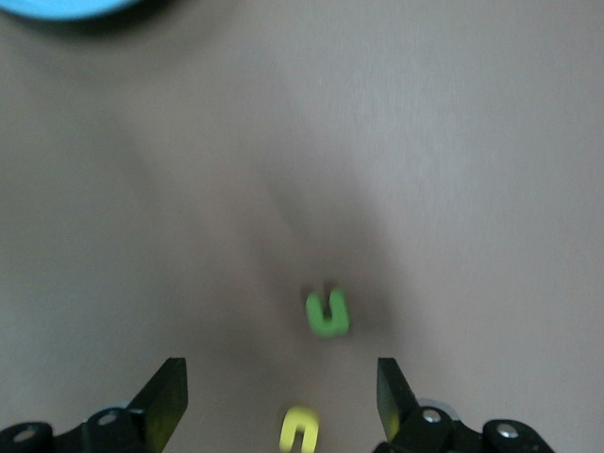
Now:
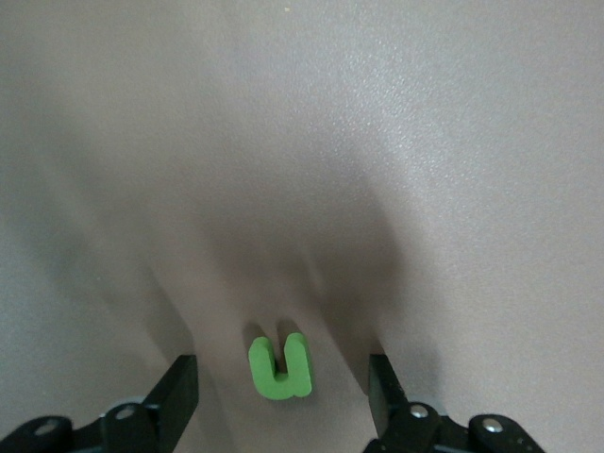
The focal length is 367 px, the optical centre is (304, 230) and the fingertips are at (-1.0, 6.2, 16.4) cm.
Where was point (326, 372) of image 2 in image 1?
[357, 317]
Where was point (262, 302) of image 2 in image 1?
[313, 270]
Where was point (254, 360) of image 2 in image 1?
[309, 310]
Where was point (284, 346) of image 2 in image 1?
[329, 298]
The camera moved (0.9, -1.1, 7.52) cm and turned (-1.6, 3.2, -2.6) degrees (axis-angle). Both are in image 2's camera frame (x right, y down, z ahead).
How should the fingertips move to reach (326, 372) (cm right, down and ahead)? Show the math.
Same point in image 1: (357, 317)
Lens distortion: small
Without the rotation = (357, 317) rotated by (1.6, -3.2, 2.6) degrees = (332, 308)
Parallax in y = 308 − 372 = -64 px
Pixels from centre = 308 − 230 = 78 px
Depth = (focal length × move down − pixels from centre × move ahead) / parallax = (367 × (-1.1) − 78 × 7.52) / (-64) = (-403.7 − 586.56) / (-64) = -990.26 / (-64) = 15.5 cm
Right of the camera = (x − centre x) × depth / focal length = (326 − 304) × 15.5 / 367 = 0.9 cm
Down from the camera = (y − centre y) × depth / focal length = (372 − 230) × 15.5 / 367 = 6.0 cm
From the fingertips = (right, down, depth) − fingertips = (0.9, 6.0, 15.5) − (-1.0, 6.2, 16.4) = (1.9, -0.2, -0.9) cm
Is that point where the fingertips would close? yes
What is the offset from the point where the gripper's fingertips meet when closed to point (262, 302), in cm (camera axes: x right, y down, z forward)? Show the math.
Same point in image 1: (313, 270)
Lens distortion: small
Without the rotation = (313, 270) rotated by (1.6, -3.2, 2.6) degrees = (291, 260)
Parallax in y = 260 − 302 = -42 px
Pixels from centre = 260 − 230 = 30 px
Depth = (focal length × move down − pixels from centre × move ahead) / parallax = (367 × (-1.1) − 30 × 7.52) / (-42) = (-403.7 − 225.6) / (-42) = -629.3 / (-42) = 15.0 cm
Right of the camera = (x − centre x) × depth / focal length = (262 − 304) × 15.0 / 367 = -1.7 cm
Down from the camera = (y − centre y) × depth / focal length = (302 − 230) × 15.0 / 367 = 2.9 cm
From the fingertips = (right, down, depth) − fingertips = (-1.7, 2.9, 15.0) − (-1.0, 6.2, 16.4) = (-0.7, -3.3, -1.4) cm
Is that point where the fingertips would close? no
